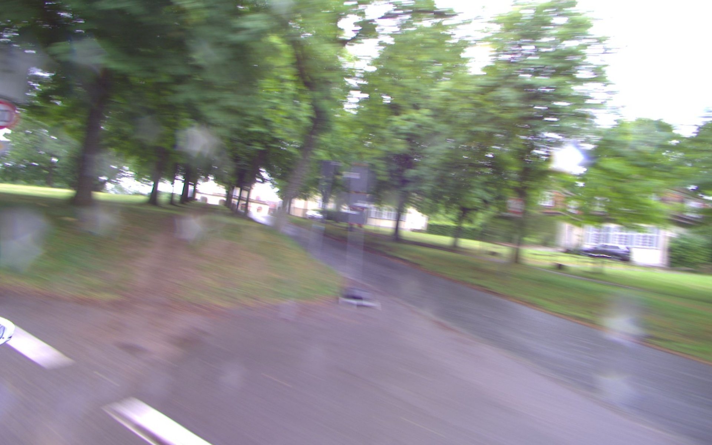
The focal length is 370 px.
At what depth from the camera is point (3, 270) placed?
5.85 meters

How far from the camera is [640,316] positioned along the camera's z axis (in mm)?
9191

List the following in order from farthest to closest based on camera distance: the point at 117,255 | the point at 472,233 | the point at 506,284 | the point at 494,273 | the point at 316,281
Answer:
the point at 472,233 → the point at 494,273 → the point at 506,284 → the point at 316,281 → the point at 117,255

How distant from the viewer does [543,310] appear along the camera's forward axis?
10733mm

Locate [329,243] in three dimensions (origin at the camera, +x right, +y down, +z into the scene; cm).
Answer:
(-187, 69, 2451)

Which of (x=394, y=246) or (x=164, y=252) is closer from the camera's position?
(x=164, y=252)

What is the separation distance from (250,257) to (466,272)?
1001 centimetres

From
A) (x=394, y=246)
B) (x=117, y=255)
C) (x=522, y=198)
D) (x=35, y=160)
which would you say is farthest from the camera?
(x=35, y=160)

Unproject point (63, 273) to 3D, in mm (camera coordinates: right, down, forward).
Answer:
(-4876, 660, 6072)

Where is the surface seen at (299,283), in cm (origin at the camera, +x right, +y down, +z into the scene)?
(-129, 110, 818)

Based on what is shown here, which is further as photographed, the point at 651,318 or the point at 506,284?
the point at 506,284

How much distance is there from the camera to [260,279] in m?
7.67

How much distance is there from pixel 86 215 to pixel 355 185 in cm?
622

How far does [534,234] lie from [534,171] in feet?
104

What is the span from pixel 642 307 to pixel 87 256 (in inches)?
501

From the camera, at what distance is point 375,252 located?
73.5 ft

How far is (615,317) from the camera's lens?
9.49m

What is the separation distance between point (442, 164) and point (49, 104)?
1529 cm

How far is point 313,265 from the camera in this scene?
10042 millimetres

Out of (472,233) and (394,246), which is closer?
(394,246)

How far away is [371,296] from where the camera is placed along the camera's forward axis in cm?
786

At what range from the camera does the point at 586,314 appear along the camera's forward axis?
9968 mm

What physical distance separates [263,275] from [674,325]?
943 cm
